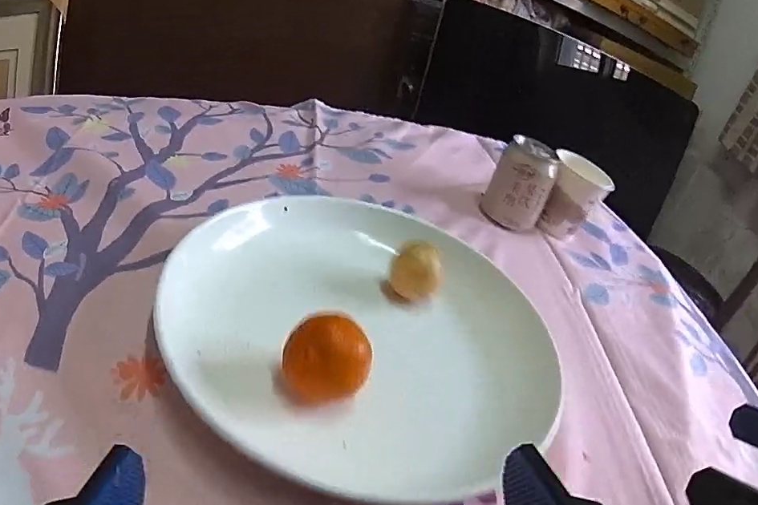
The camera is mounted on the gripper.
1. Starting your eye at the orange seen at 327,354 in the image and moving it to the paper cup, does your gaze move left or right? Return JSON.
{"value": "right"}
2. The paper cup lands on which side, right or left, if the image is flipped top-to-bottom? Return JSON.
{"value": "right"}
3. If a depth map placed the paper cup at the distance where the orange seen at 327,354 really is, would the mapped distance for the paper cup be too high or too low? Return JSON.
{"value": "too low"}
